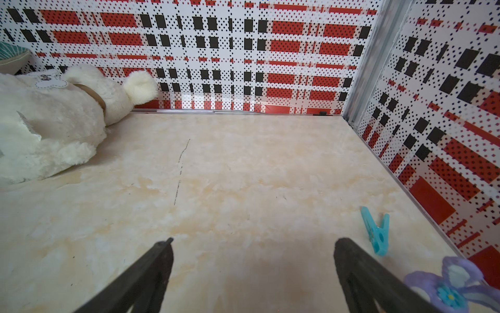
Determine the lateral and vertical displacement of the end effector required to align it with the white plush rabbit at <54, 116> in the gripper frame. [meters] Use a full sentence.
To center the white plush rabbit at <54, 116> on the tool axis, the gripper moves 0.268 meters to the left and 0.026 meters up.
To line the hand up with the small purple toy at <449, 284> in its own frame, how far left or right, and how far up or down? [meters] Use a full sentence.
The in-plane displacement from the gripper axis to the small purple toy at <449, 284> amounts to 0.149 meters to the right and 0.057 meters down.
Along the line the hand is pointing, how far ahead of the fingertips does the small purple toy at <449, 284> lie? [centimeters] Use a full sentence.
Counting only the direction the gripper points, the small purple toy at <449, 284> is ahead of the jaw tips by 1.8 centimeters.
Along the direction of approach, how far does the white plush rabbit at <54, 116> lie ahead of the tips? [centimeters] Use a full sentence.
The along-axis distance from the fingertips to the white plush rabbit at <54, 116> works out to 16.5 centimeters.
